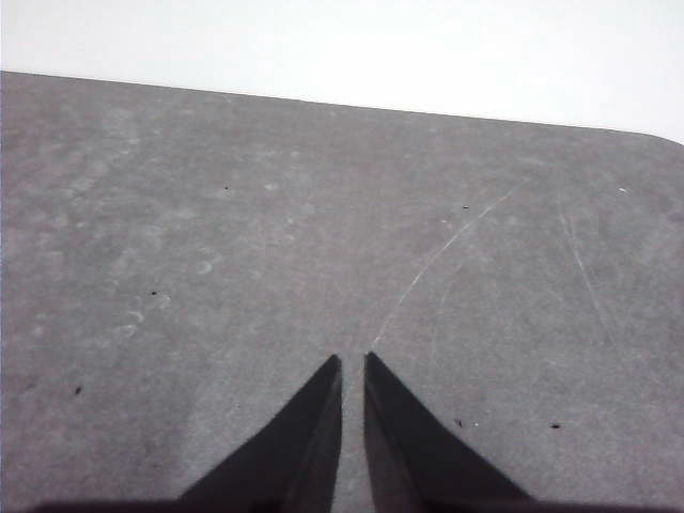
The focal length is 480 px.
Could you check if the point at (59,374) is closer to the camera than 100 millimeters? (Y/N)
=> N
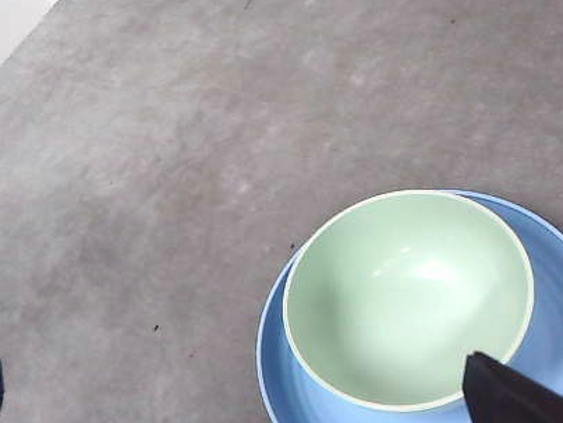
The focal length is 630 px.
Could you check if the point at (187,366) is closer to the camera than 180 millimeters? (Y/N)
=> N
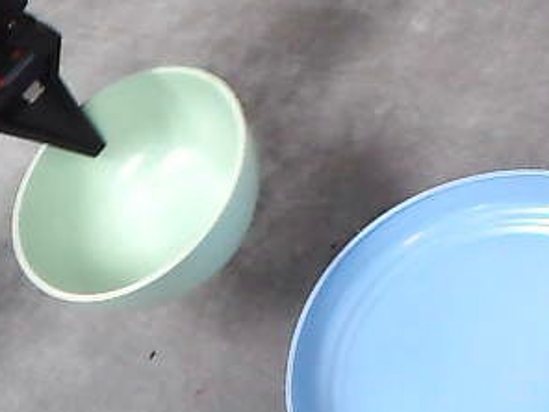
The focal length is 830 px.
Could you check if the point at (86,242) is closer to the camera than 800 millimeters? (Y/N)
=> Y
